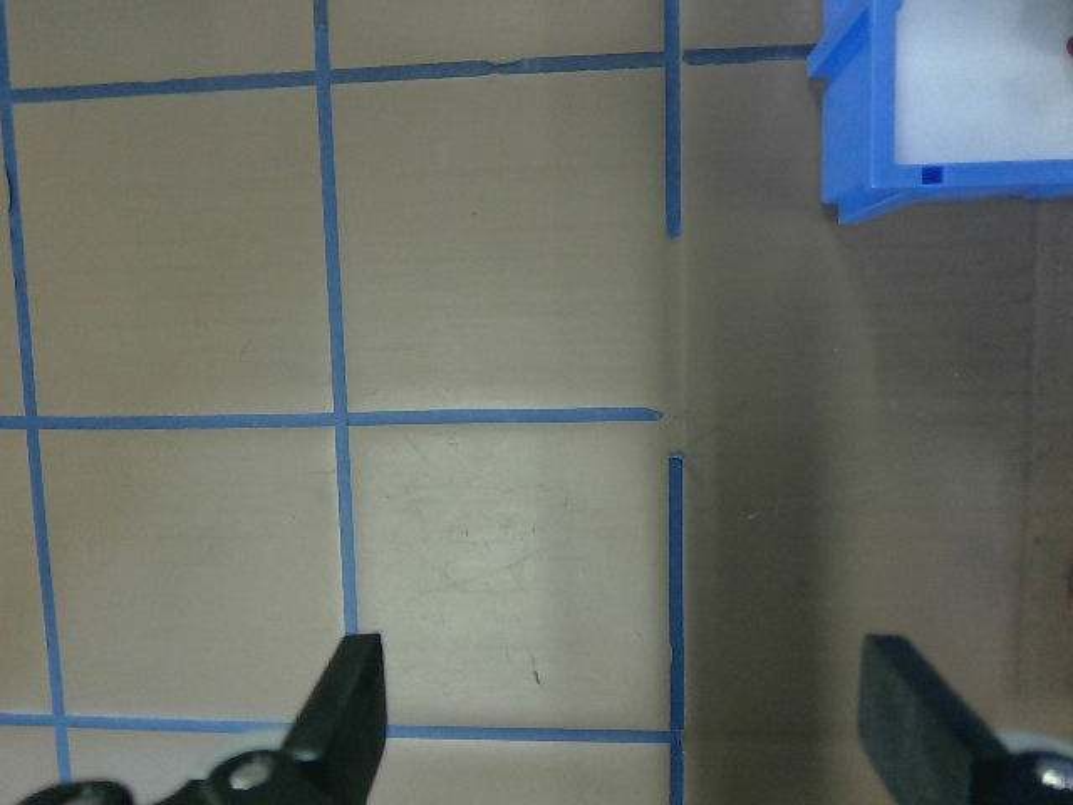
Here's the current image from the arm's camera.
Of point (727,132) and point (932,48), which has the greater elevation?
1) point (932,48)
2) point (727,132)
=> 1)
